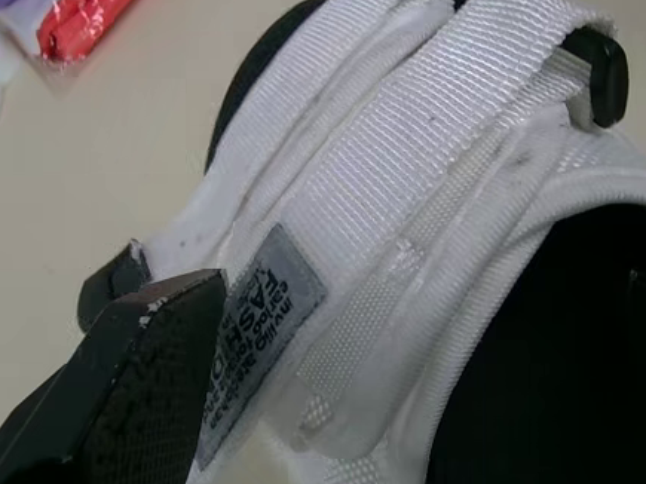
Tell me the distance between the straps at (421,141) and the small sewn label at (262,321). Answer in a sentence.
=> The straight-line distance between the straps at (421,141) and the small sewn label at (262,321) is 3.9 cm.
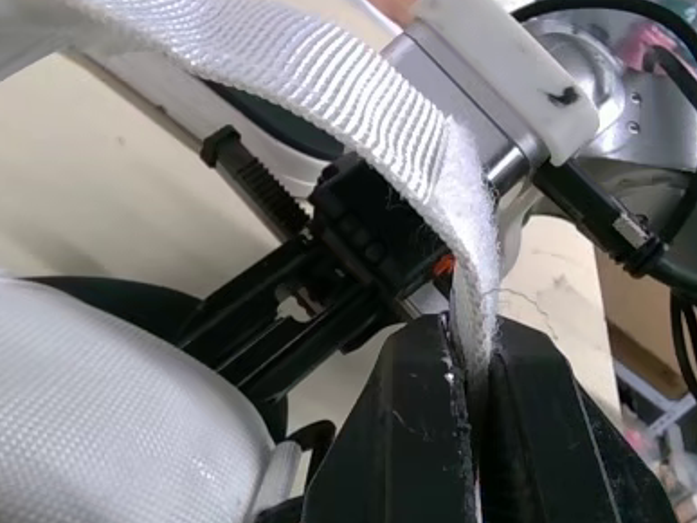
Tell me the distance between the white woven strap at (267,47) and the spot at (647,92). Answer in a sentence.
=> The straight-line distance between the white woven strap at (267,47) and the spot at (647,92) is 18.9 cm.
